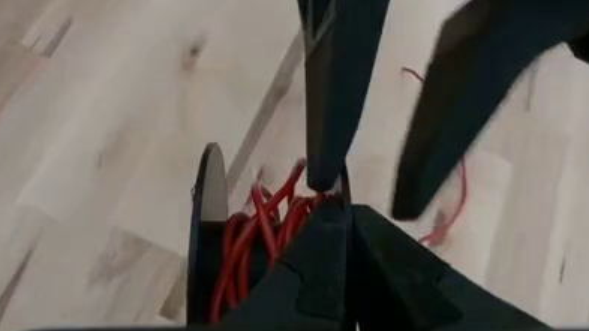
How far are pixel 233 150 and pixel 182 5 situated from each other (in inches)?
3.84

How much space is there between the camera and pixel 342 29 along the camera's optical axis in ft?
0.35

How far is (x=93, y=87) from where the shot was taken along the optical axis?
26.8cm

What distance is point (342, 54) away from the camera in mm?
106

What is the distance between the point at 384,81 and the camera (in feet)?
1.07

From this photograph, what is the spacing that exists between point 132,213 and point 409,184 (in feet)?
0.60

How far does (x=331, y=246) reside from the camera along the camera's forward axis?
0.272 feet

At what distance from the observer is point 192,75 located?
0.29 metres

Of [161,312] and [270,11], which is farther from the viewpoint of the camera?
[270,11]

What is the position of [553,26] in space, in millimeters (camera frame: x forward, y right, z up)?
(111, 61, 33)

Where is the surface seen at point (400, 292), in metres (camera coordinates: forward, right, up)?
(0.068, 0.015, -0.018)

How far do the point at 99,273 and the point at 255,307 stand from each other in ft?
0.69

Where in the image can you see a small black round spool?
[206,234]

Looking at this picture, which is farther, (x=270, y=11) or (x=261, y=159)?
(x=270, y=11)

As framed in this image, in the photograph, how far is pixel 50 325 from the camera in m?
0.24

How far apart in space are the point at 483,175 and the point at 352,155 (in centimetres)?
9.7

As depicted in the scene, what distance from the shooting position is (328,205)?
104 millimetres

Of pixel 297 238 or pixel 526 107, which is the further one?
pixel 526 107
